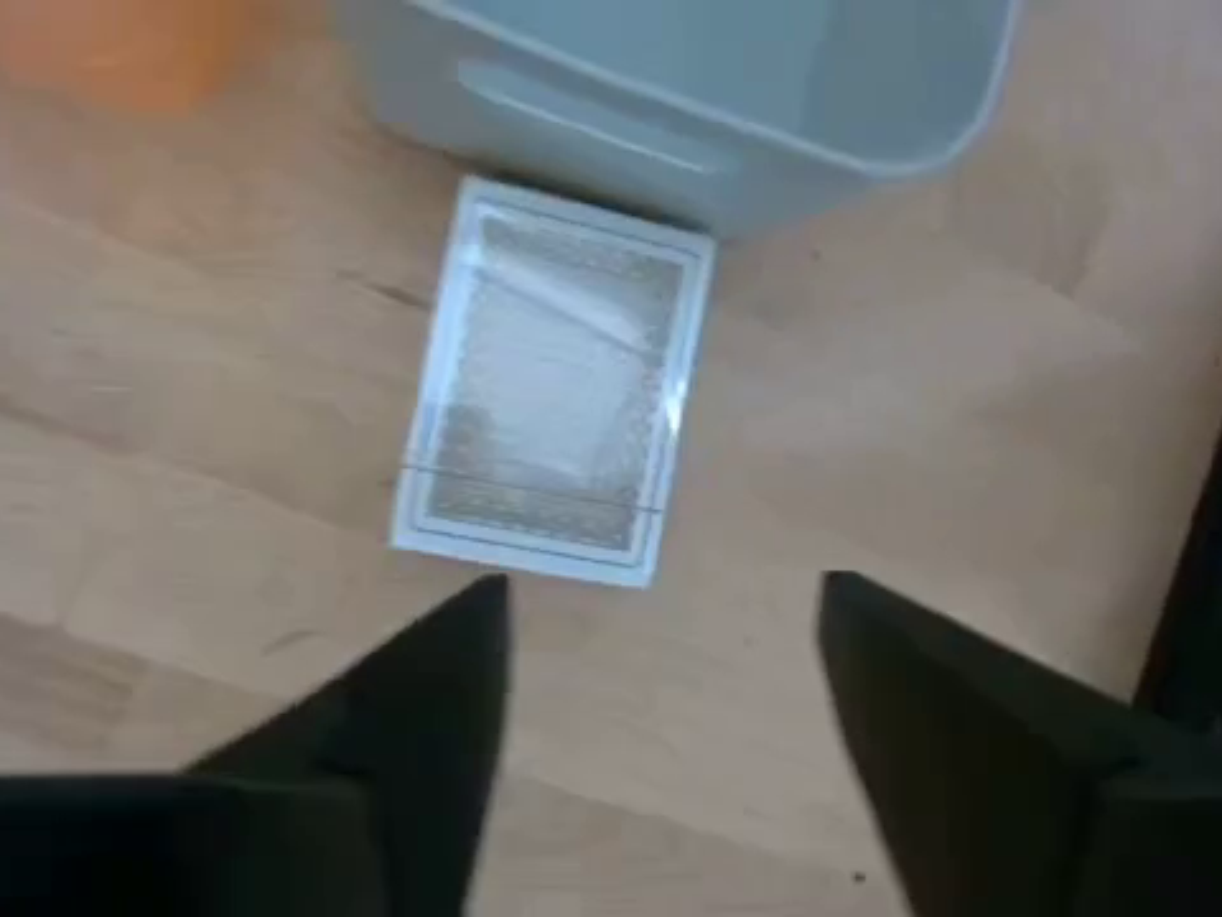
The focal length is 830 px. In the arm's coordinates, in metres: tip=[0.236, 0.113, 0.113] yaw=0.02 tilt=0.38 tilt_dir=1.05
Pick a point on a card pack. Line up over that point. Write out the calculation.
Card pack: at (558, 406)
Where the gripper would land: (532, 516)
Offset right in the picture ~ 0.008 m
Offset up in the picture ~ 0.030 m
Picture right, in the arm's axes = (cos(yaw), sin(yaw)) = (cos(0.02), sin(0.02)) = (1.000, 0.020)
Picture up, in the arm's axes = (-sin(yaw), cos(yaw)) = (-0.020, 1.000)
Move = offset right * picture right + offset up * picture up = 0.008 * (1.000, 0.020) + 0.030 * (-0.020, 1.000) = (0.007, 0.030) m
Target = tip + move = (0.236, 0.113) + (0.007, 0.030) = (0.243, 0.143) m
Length of the move = sqrt(0.007**2 + 0.030**2) = 0.031 m
Lined up to begin with (within 0.02 m)? 0.031 >= 0.02, so no
